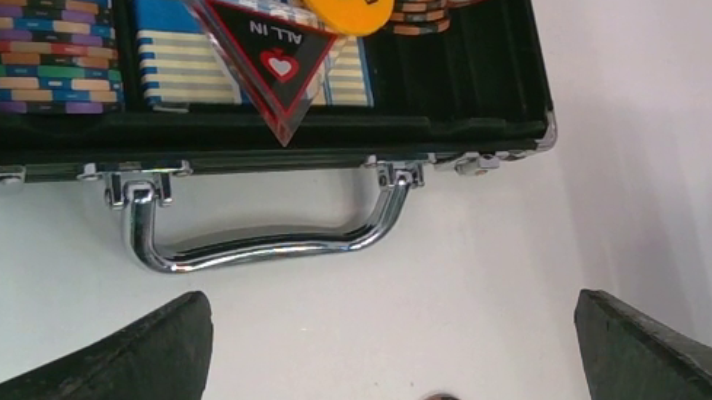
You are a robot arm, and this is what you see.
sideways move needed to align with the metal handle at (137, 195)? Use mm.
83 mm left

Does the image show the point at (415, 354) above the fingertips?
No

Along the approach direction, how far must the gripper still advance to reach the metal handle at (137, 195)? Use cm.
5.5 cm

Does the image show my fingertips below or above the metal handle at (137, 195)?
Below

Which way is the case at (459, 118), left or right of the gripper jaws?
Right

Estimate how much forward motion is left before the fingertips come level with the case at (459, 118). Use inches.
5.7 in

